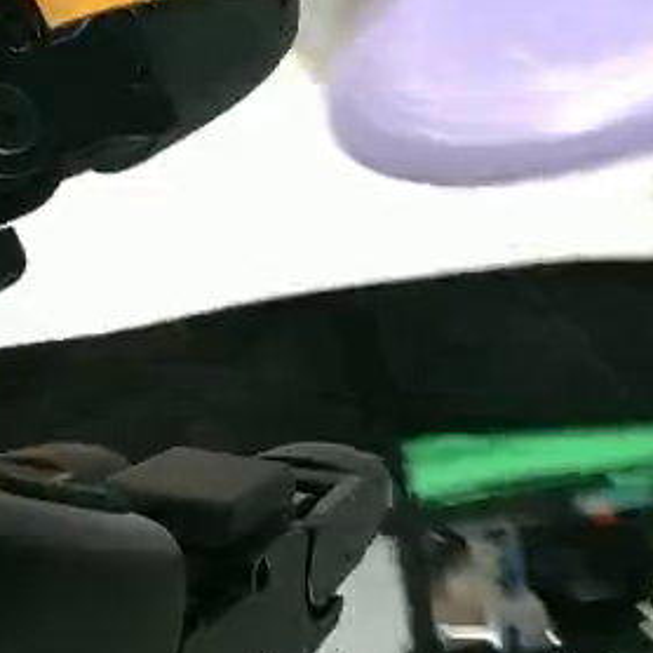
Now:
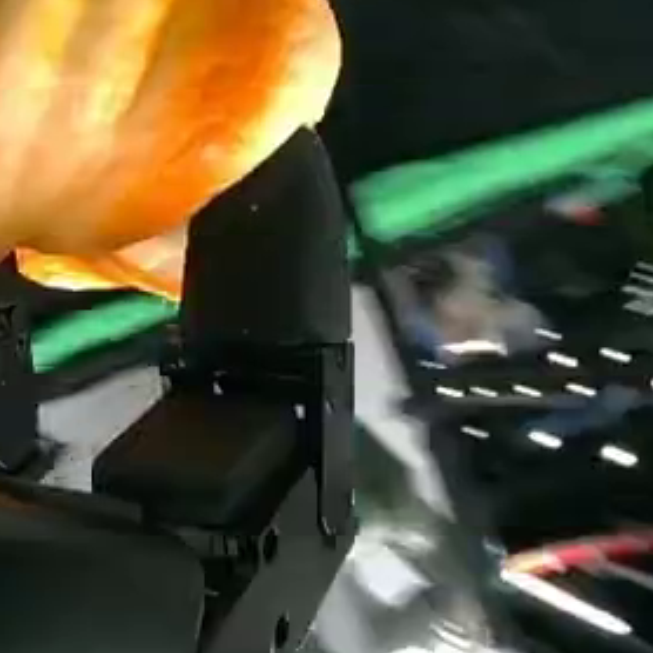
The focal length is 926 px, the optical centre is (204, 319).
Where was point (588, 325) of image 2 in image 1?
[593, 636]
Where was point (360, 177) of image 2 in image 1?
[412, 437]
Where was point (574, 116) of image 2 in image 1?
[607, 423]
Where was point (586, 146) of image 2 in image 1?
[614, 453]
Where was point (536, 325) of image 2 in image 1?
[541, 625]
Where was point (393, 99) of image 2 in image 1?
[449, 376]
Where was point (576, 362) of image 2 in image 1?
out of view
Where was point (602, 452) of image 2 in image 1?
out of view
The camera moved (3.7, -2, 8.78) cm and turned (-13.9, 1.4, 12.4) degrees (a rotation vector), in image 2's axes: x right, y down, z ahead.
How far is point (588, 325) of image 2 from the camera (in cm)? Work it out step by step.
Same point in image 1: (593, 636)
Lens distortion: small
Corrected for the turn = (593, 636) rotated by (13.9, -1.4, -12.4) degrees = (584, 317)
Shift in y = 317 - 325 = -8 px, too small to triangulate
Depth by eye: about 387.3 cm
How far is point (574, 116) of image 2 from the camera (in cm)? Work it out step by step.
Same point in image 1: (607, 423)
Lens distortion: small
Corrected for the turn = (607, 423) rotated by (13.9, -1.4, -12.4) degrees = (574, 112)
Shift in y = 112 - 116 = -4 px, too small to triangulate
Depth by eye: about 80.1 cm
